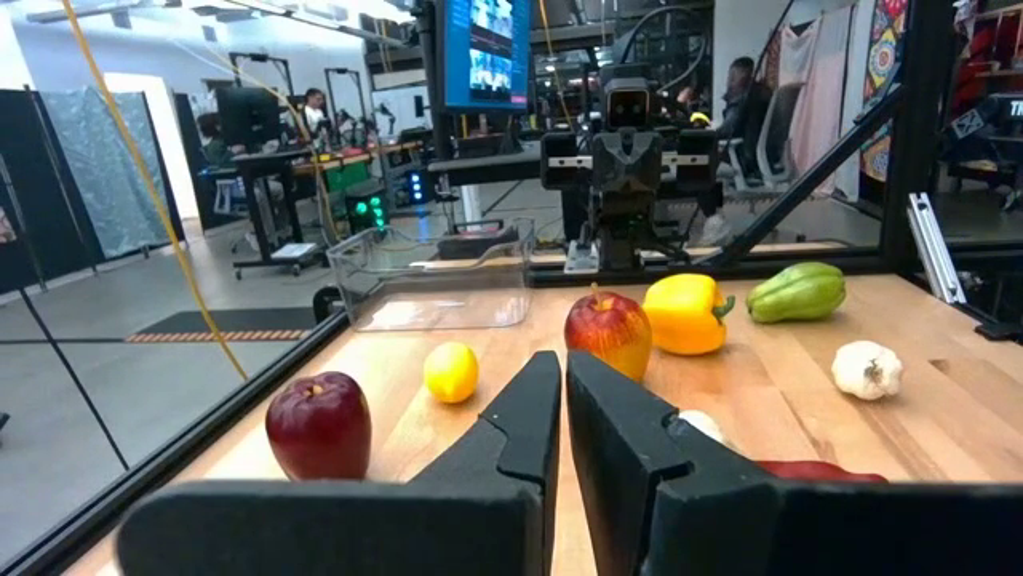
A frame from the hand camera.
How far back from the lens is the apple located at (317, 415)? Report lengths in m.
Roughly 0.344m.
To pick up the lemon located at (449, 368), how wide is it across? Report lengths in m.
Close to 0.048m.
